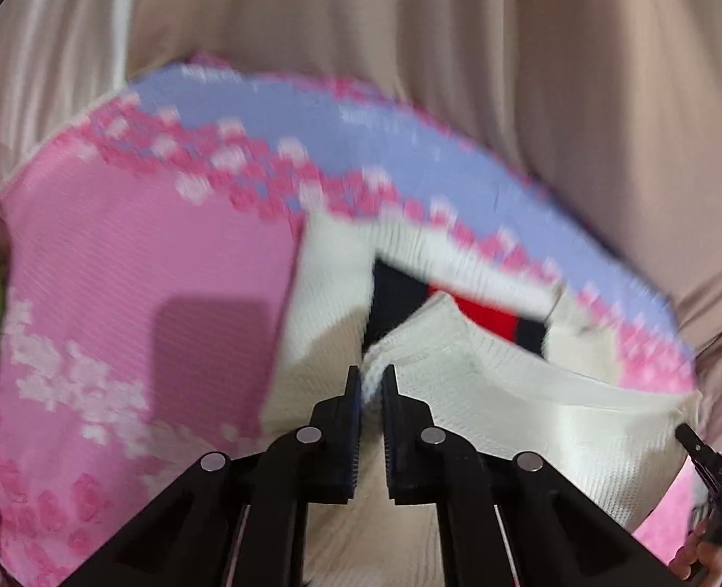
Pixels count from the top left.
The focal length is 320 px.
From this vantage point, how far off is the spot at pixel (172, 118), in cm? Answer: Roughly 32.0 centimeters from the viewpoint.
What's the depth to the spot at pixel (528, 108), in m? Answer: Somewhere near 0.390 meters.
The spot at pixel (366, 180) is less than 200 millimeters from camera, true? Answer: No.
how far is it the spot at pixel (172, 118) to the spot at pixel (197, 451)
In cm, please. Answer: They're about 39.9 centimeters apart.
